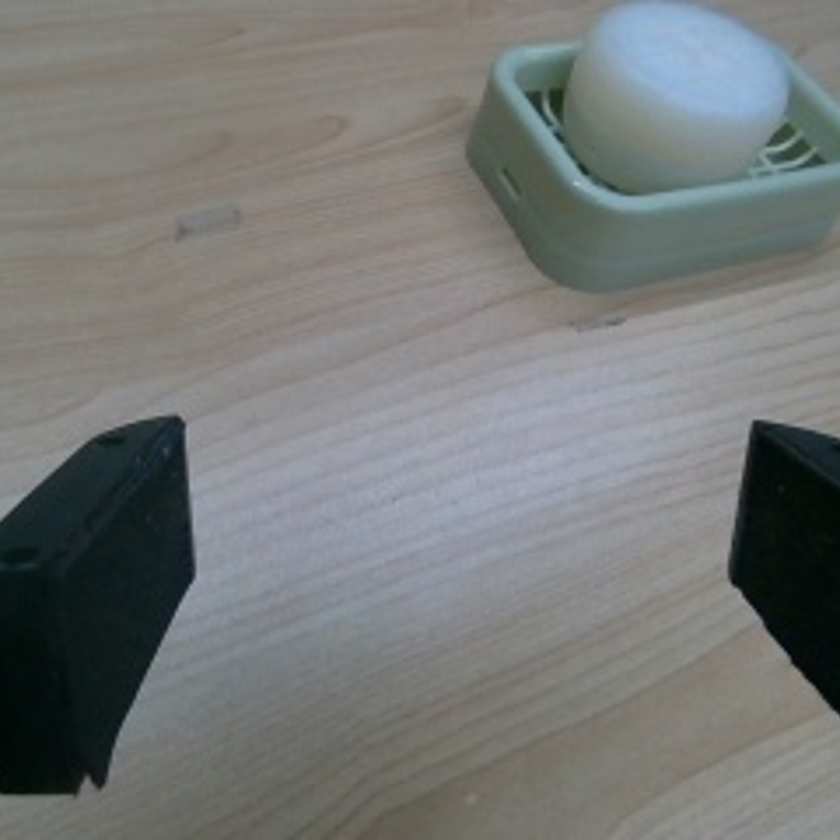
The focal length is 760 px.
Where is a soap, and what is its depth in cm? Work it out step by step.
Position in the image: (677, 92)
Endpoints: (565, 96), (789, 96)
Span in the image = 789 - 565 = 224 px
Actual span ≈ 6.7 cm
Depth = focal length × actual span / span in the image = 760 × 6.7 / 224 = 22.7 cm
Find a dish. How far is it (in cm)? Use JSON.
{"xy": [701, 229], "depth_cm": 23.6}
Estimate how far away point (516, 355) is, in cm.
22.6
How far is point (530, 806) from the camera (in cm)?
16.0
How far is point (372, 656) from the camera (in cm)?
17.2
